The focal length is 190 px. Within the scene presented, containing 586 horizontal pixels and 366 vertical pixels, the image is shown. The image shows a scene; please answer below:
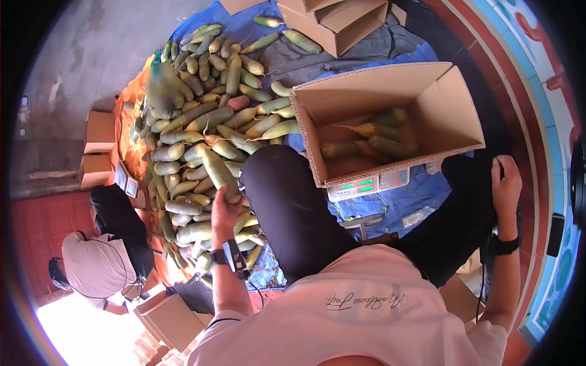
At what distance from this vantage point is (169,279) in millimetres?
999

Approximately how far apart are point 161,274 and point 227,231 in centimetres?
118.1

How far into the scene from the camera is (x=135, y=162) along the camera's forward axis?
38.04 inches

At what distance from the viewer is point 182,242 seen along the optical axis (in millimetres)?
683

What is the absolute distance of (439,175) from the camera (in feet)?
2.104

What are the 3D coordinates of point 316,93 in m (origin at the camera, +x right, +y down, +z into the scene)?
(0.038, -0.176, 0.344)

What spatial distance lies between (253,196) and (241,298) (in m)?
0.239

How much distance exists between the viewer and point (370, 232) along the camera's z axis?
706mm

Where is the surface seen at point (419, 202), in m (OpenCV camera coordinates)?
(0.512, 0.086, 0.669)

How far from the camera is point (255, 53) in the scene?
0.746 m

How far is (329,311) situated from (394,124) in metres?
0.528

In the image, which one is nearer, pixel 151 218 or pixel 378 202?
pixel 378 202

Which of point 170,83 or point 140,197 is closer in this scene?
point 170,83

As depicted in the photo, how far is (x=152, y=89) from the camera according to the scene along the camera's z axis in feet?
2.558

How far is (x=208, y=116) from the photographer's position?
636mm

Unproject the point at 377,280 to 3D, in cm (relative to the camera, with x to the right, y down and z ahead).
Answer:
(12.1, 14.9, 24.0)

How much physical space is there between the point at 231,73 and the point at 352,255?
806 millimetres

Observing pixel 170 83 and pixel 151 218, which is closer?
pixel 170 83

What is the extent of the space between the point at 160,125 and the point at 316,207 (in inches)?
29.30

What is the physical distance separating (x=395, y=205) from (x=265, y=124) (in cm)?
61.3

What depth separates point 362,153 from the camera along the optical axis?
537 mm
